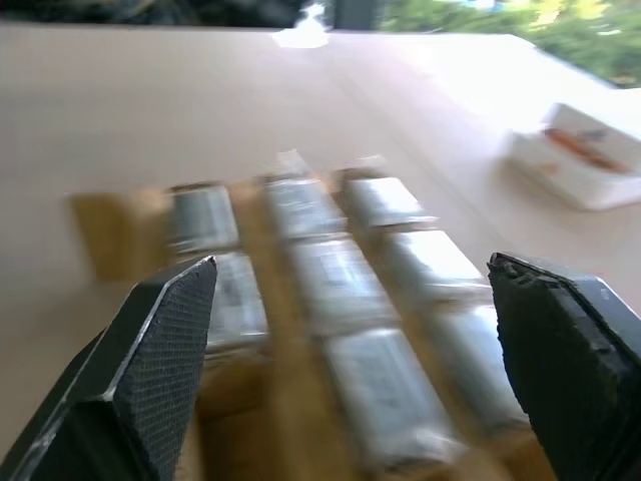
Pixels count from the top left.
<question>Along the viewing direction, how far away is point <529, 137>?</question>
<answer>12.4 in</answer>
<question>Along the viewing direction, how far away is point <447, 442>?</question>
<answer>4.2 in</answer>
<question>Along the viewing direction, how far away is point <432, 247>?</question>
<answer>6.7 in</answer>
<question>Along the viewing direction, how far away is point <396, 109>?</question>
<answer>15.3 in</answer>
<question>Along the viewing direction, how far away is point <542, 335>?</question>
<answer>3.0 in</answer>
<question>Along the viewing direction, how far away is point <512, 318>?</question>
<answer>3.5 in</answer>
